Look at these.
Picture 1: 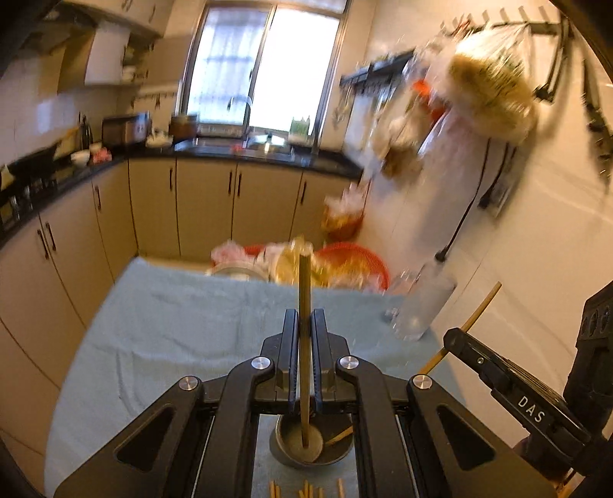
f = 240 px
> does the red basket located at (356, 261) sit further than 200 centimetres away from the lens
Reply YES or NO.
NO
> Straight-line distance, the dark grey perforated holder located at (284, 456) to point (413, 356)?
Close to 33.1 centimetres.
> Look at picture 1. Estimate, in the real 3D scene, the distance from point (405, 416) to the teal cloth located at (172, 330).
About 38.7 centimetres.
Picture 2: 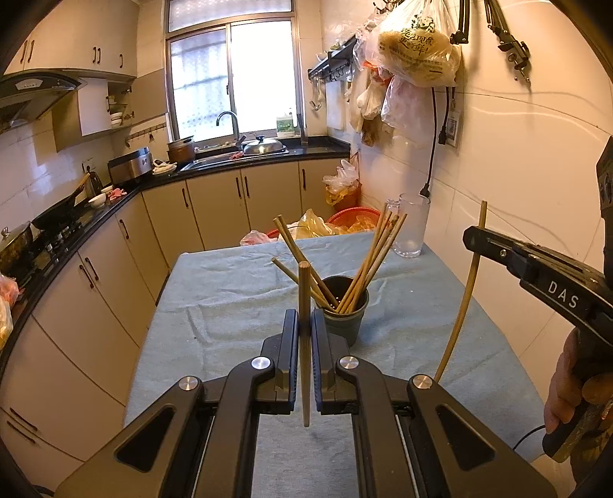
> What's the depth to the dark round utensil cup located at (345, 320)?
31.7 centimetres from the camera.
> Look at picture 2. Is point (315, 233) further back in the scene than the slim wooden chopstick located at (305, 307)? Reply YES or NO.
YES
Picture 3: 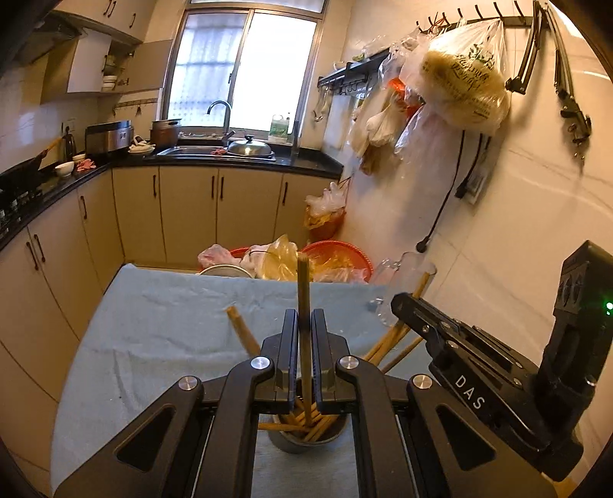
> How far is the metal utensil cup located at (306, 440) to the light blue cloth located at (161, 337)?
Just about 29.0 centimetres.
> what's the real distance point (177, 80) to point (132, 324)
That's roughly 193.4 centimetres.
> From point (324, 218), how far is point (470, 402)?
Somewhere around 116.8 centimetres.
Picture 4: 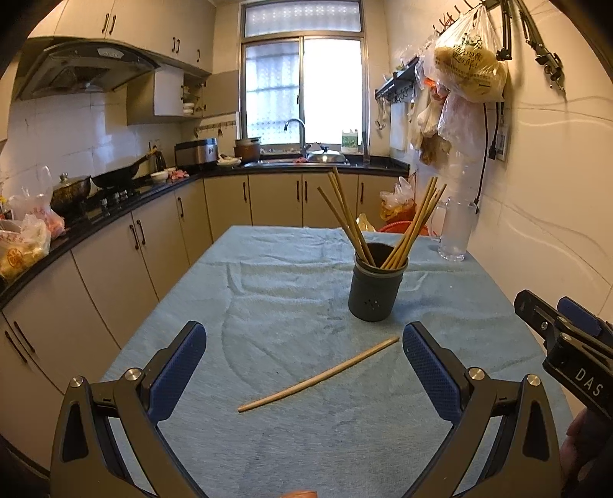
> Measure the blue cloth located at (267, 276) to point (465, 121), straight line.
That's roughly 79.2 centimetres.
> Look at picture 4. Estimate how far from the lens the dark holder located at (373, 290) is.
32.2 centimetres from the camera.
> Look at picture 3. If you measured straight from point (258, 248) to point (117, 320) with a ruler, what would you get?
Roughly 59.7 centimetres.
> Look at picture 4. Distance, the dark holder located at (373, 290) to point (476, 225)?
62.9 centimetres or so.
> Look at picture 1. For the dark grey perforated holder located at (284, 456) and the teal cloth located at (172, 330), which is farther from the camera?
Farther: the teal cloth
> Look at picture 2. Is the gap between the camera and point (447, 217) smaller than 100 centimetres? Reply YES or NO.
YES
